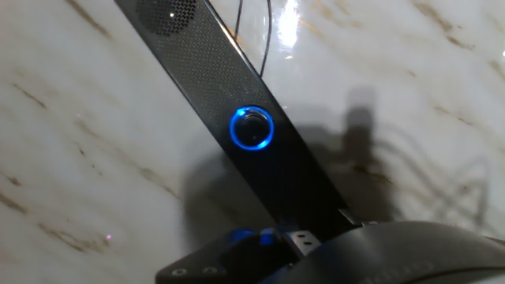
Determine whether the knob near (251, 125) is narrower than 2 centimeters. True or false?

false

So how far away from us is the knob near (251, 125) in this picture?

11.2 inches

